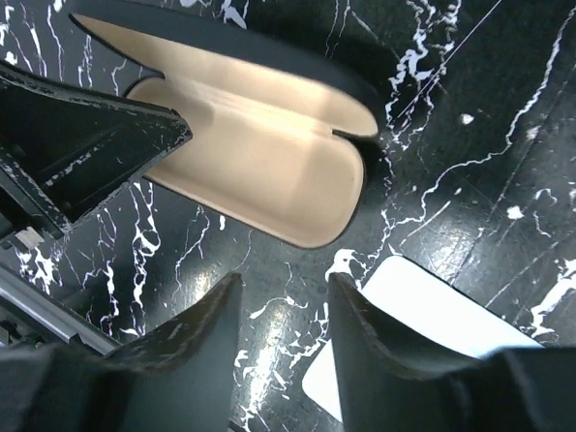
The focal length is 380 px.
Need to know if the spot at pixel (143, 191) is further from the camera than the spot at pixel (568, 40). Yes.
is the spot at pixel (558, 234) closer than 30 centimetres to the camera Yes.
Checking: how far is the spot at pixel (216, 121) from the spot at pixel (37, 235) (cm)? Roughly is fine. Looks like 11 centimetres.
